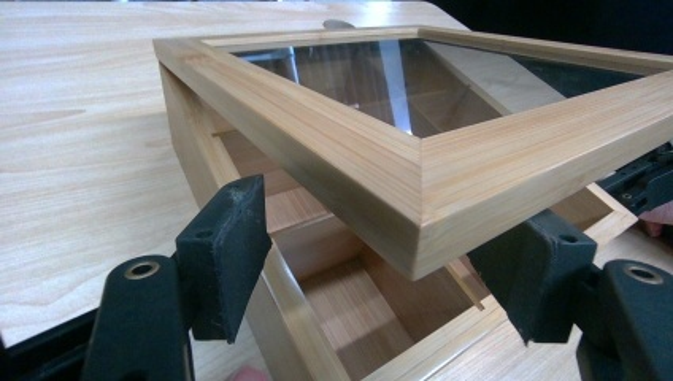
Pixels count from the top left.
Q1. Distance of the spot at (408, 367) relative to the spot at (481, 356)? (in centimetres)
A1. 10.9 cm.

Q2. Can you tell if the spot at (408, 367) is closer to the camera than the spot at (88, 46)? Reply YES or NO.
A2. YES.

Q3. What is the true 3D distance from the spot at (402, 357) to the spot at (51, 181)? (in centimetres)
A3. 24.7 cm.

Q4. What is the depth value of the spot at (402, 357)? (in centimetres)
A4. 13.3 cm.

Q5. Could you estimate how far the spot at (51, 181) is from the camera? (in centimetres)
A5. 22.9 cm.

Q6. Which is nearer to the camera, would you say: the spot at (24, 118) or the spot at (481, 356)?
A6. The spot at (481, 356).

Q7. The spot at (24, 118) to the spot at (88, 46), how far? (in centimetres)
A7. 11.2 cm.

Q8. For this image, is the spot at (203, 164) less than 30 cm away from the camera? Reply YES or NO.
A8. YES.

